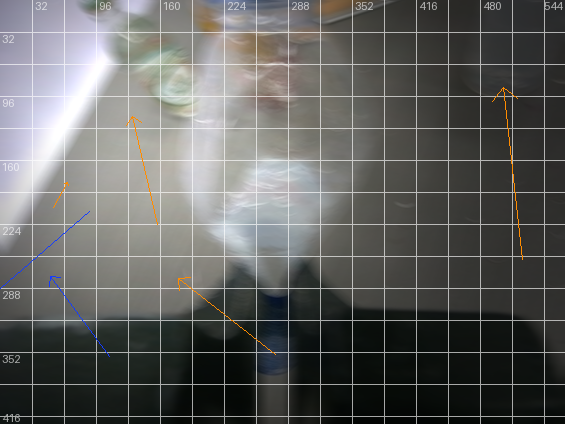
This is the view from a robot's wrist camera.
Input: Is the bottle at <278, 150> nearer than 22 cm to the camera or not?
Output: yes
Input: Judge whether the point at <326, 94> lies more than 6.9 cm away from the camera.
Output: yes
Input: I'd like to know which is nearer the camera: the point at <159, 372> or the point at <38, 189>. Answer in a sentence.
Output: Of the two, the point at <159, 372> and the point at <38, 189>, the one nearest the camera is the point at <159, 372>.
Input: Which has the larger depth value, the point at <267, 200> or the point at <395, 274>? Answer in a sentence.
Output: Between the point at <267, 200> and the point at <395, 274>, the greater distance from the camera belongs to the point at <395, 274>.
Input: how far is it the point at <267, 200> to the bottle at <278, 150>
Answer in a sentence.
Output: Going straight from the point at <267, 200> to the bottle at <278, 150> covers 1.5 cm.
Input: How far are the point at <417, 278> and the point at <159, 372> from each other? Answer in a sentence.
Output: The vector from the point at <417, 278> to the point at <159, 372> has a length of 31.0 cm.
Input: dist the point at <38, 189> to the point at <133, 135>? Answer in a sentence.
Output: Going straight from the point at <38, 189> to the point at <133, 135> covers 18.2 cm.
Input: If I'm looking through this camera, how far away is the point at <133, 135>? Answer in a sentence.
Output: Seen from the camera, the point at <133, 135> lies at a depth of 49.5 cm.
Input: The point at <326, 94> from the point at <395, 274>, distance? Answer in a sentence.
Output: The vector from the point at <326, 94> to the point at <395, 274> has a length of 24.9 cm.
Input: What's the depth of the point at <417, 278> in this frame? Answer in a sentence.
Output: The z-distance from the camera to the point at <417, 278> is 31.0 cm.
